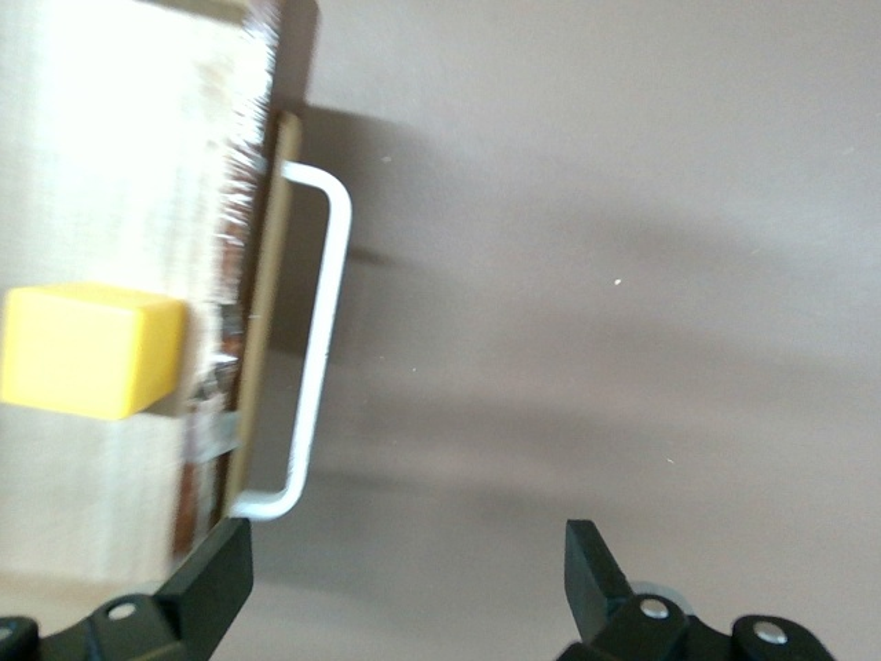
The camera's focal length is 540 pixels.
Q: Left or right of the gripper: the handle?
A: left
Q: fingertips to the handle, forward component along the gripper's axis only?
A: 9.0 cm
